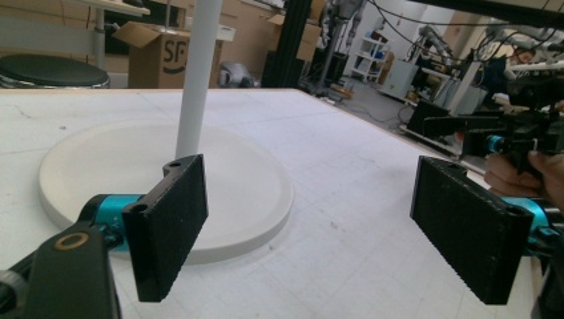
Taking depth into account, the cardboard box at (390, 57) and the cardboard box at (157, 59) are 179.0 inches apart.
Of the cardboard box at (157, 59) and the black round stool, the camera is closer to the black round stool.
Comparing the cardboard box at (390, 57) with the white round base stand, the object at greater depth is the cardboard box.
